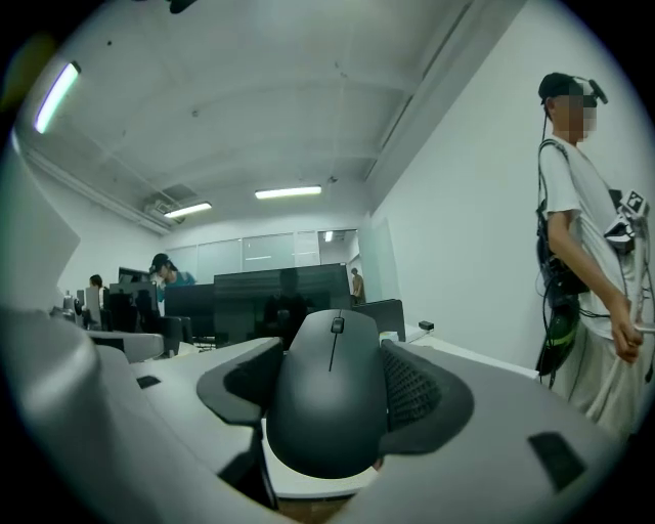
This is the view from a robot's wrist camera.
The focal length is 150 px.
- Estimate the distance between the camera and the dark grey mouse at pixel column 331, row 394.
- 0.06 meters
- What is the depth value of the point at column 282, row 122?
- 2.04 meters
- Checking: how far is the dark grey mouse at pixel column 331, row 394 from the point at column 403, row 234?
- 2.53 meters
- Who is nearer to the camera, the point at column 384, row 191 or the point at column 410, row 225?
- The point at column 410, row 225
